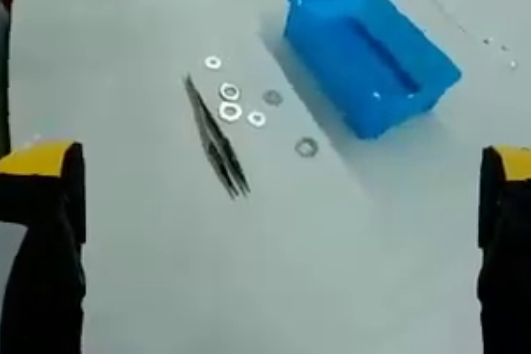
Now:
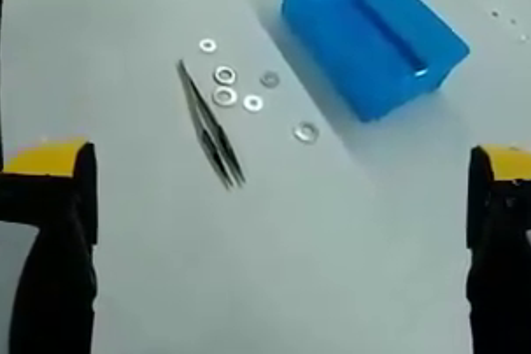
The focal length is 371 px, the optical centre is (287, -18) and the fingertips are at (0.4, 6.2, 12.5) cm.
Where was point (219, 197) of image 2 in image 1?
[225, 207]
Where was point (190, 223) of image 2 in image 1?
[197, 231]
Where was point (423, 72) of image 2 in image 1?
[417, 94]
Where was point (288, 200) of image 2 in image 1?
[290, 211]
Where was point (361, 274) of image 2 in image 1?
[361, 282]
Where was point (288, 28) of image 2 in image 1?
[290, 49]
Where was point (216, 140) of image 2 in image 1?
[222, 153]
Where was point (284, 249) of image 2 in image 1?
[287, 257]
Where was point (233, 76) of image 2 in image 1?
[238, 92]
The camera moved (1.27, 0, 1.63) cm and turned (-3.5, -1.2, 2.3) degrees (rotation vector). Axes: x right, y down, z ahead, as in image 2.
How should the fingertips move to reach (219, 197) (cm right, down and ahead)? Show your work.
Same point in image 1: (225, 207)
Lens distortion: large, but it has little effect on this depth
Corrected for the turn = (225, 207) rotated by (3.5, 1.2, -2.3) degrees = (243, 179)
Disparity in x = 243 - 219 = 24 px
Pixels from centre = 243 - 287 = -44 px
Depth = (focal length · move right - pixels from centre · move ahead) / disparity = (371 · 1.27 - (-44) · 1.63) / 24 = (471.17 - (-71.72)) / 24 = 542.89 / 24 = 22.6 cm
Right of the camera ≈ -4.7 cm
Down from the camera ≈ 15.0 cm
From the fingertips = (right, down, depth) - fingertips = (-4.7, 15.0, 22.6) - (0.4, 6.2, 12.5) = (-5.1, 8.8, 10.1) cm
Would the fingertips close on that exact spot? no
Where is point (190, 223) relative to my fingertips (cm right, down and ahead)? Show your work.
Same point in image 1: (197, 231)
Lens distortion: too large to triangulate
Depth by eye ≈ 20.0 cm
Right of the camera ≈ -6.3 cm
Down from the camera ≈ 15.8 cm
From the fingertips = (right, down, depth) - fingertips = (-6.3, 15.8, 20.0) - (0.4, 6.2, 12.5) = (-6.7, 9.6, 7.5) cm
Would the fingertips close on that exact spot? no
